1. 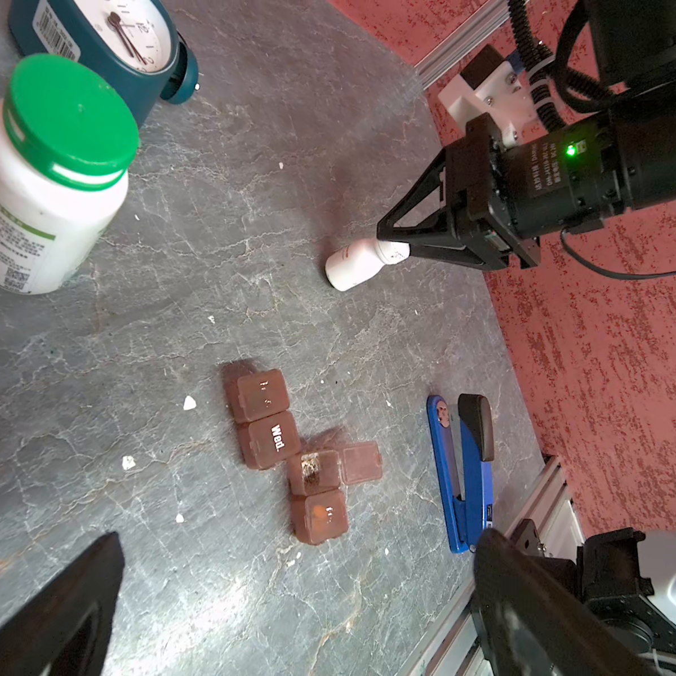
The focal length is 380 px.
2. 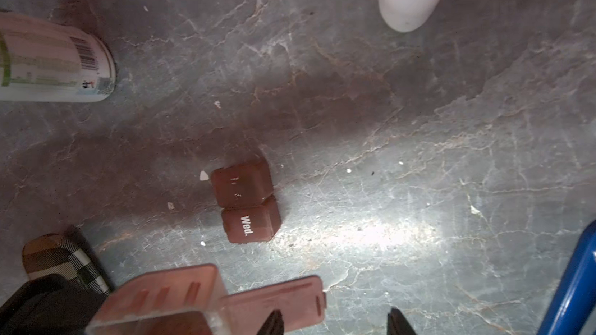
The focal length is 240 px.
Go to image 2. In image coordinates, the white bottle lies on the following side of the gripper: left.
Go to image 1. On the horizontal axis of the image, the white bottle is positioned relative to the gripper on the left.
